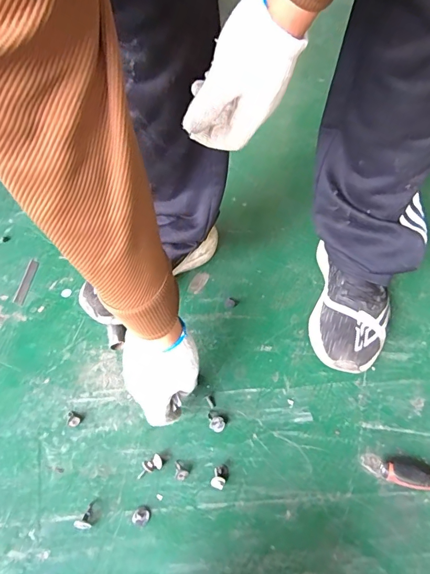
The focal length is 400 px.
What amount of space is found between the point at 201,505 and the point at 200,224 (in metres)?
0.36

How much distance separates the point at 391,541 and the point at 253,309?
348 mm

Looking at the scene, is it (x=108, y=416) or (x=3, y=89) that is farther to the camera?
(x=108, y=416)

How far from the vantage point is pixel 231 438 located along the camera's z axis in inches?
20.52

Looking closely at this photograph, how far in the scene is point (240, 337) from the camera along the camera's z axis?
0.62 m

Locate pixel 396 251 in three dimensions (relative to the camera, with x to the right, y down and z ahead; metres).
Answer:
(0.250, -0.049, 0.549)

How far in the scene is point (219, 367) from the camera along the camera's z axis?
1.918 feet

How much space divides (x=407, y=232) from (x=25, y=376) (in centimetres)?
58.4

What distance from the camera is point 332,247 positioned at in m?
0.60

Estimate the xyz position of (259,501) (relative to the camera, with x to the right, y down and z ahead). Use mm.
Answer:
(54, 256, 476)

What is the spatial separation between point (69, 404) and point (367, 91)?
55.3 centimetres

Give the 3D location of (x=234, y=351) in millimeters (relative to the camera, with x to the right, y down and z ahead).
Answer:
(29, 97, 603)

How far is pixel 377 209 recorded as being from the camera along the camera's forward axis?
540mm

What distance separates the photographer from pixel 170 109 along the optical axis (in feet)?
1.48

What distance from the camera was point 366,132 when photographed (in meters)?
0.49

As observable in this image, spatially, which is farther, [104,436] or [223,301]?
[223,301]

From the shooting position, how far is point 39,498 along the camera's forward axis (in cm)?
48.7

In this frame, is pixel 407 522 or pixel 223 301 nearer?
pixel 407 522

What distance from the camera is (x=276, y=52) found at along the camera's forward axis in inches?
13.55

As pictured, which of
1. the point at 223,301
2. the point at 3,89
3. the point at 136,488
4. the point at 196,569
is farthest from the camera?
the point at 223,301

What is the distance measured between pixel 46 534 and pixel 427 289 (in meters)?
0.65

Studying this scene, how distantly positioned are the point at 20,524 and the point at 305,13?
60.2 cm

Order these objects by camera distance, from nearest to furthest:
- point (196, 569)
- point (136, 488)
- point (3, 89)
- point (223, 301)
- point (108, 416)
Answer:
point (3, 89), point (196, 569), point (136, 488), point (108, 416), point (223, 301)
